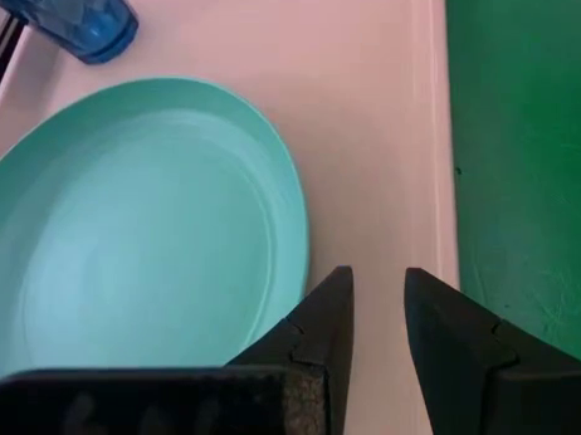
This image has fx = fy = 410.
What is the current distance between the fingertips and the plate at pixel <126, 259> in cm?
24.0 cm in a straight line.

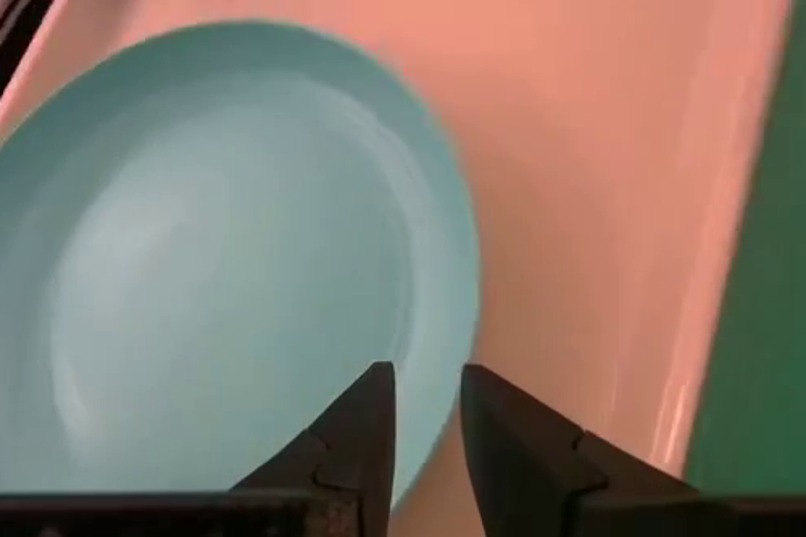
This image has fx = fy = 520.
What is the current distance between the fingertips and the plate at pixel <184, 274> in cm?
19.4 cm in a straight line.

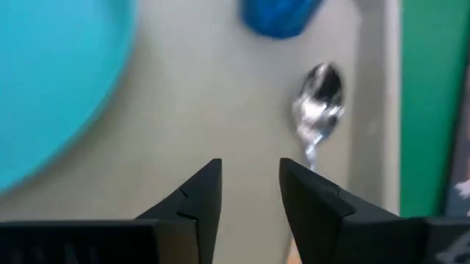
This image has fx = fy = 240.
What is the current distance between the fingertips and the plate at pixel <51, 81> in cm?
15.9 cm in a straight line.

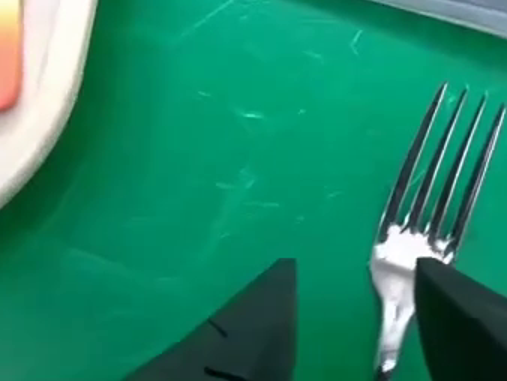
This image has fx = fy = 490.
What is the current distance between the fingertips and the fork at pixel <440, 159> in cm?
7.2 cm in a straight line.

